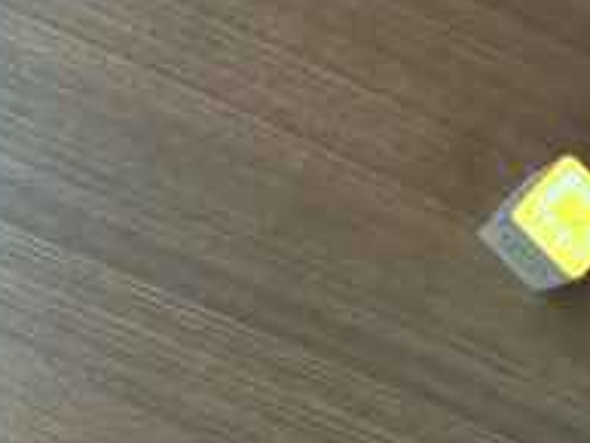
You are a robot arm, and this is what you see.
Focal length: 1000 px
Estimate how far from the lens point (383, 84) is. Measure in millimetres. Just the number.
357

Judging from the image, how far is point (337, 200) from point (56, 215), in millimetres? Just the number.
95

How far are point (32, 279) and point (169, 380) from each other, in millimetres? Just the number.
56

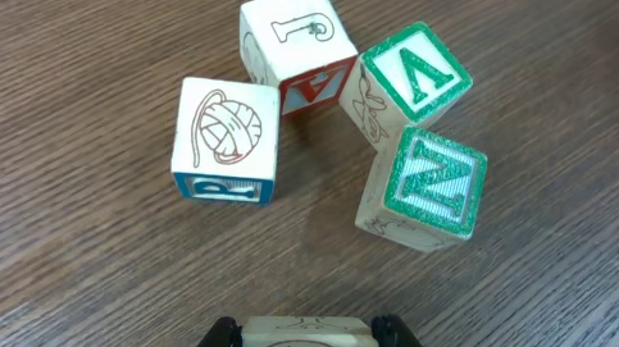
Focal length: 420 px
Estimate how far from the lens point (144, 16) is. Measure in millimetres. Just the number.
162

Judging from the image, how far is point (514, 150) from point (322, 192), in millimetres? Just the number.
83

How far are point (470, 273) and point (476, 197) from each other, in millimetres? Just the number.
39

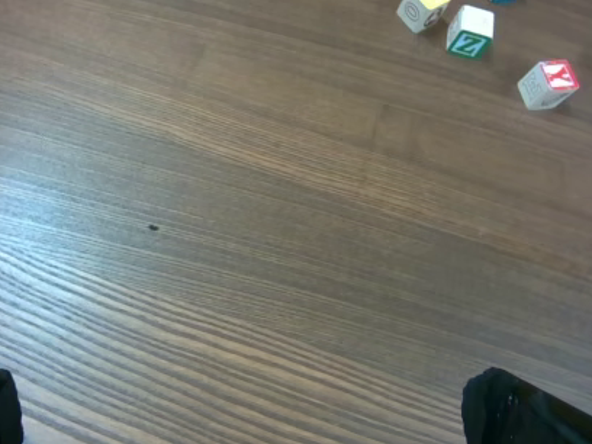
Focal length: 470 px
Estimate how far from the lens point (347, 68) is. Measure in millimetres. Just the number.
430

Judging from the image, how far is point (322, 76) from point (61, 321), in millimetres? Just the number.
293

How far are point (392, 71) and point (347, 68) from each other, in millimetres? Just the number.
42

